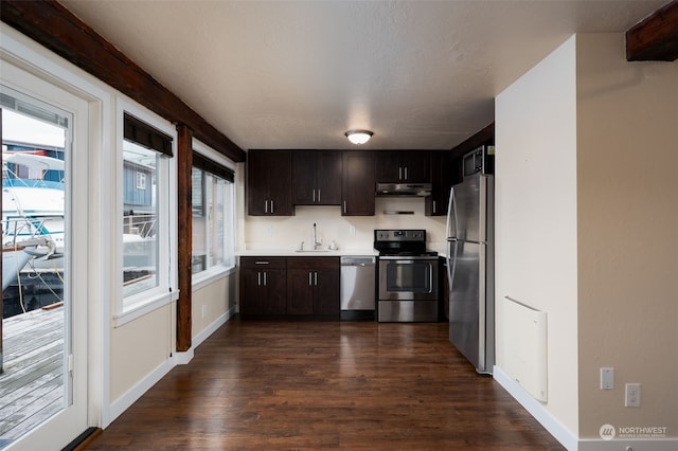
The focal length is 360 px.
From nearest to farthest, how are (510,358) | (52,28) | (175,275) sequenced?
(52,28) → (510,358) → (175,275)

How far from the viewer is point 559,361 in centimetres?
211

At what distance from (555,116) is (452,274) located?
179 cm

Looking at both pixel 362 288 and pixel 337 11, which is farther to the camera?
pixel 362 288

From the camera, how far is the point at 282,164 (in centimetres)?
495

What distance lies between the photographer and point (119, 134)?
2350mm

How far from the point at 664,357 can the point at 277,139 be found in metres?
3.87

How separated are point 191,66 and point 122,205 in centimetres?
101

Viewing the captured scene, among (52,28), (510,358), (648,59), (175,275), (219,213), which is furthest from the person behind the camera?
(219,213)

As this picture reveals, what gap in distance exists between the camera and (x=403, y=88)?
267 cm

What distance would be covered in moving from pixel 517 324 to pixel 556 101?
146 centimetres

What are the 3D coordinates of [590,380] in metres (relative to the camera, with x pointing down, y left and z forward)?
(0.84, -1.36, 1.96)

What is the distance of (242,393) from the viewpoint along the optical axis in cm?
265

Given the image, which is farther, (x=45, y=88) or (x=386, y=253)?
(x=386, y=253)

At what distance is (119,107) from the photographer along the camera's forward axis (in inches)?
92.4

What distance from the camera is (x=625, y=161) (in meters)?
1.95

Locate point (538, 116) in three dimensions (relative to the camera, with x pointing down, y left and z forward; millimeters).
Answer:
(-691, -1271, 2312)

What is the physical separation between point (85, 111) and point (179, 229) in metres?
1.30

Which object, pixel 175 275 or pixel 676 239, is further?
pixel 175 275

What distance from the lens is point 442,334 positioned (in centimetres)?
413

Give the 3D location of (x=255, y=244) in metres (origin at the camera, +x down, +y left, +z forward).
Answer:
(0.27, 1.20, 5.26)

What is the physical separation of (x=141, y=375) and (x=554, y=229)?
2940 millimetres

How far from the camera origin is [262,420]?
2.29m
